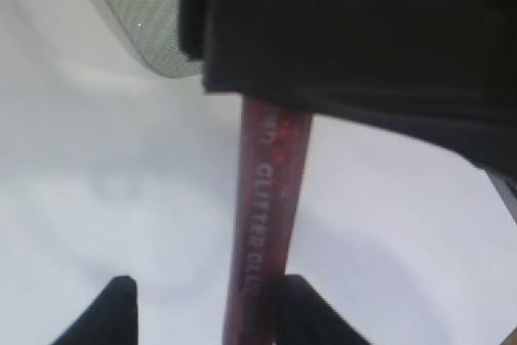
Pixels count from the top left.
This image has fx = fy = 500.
Please tell me the depth of the red glitter glue tube at (264, 257) as seen from the camera.
A. 24.5 cm
B. 11.5 cm
B. 11.5 cm
For the fingers to point straight at the red glitter glue tube at (264, 257), how much horizontal and vertical travel is needed?
right 1.3 cm / up 1.5 cm
